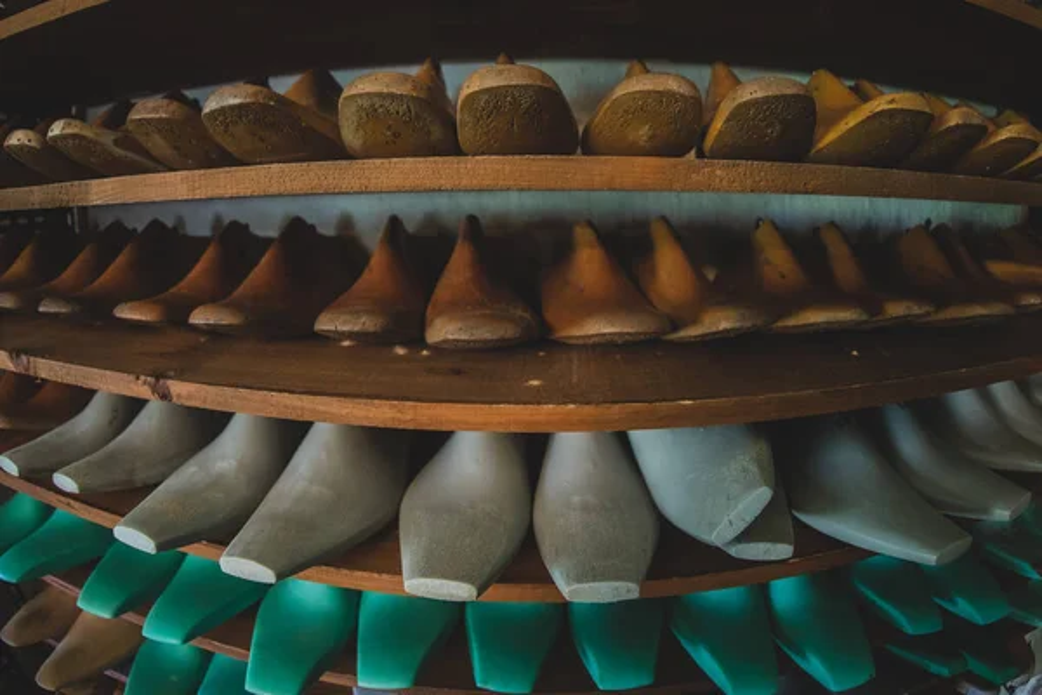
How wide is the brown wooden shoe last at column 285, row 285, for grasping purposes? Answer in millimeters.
91 mm

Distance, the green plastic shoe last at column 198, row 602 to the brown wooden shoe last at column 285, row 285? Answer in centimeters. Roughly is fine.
33 cm

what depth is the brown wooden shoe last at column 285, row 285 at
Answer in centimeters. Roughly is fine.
69 cm

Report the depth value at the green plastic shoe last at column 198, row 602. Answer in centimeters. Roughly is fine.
67 cm

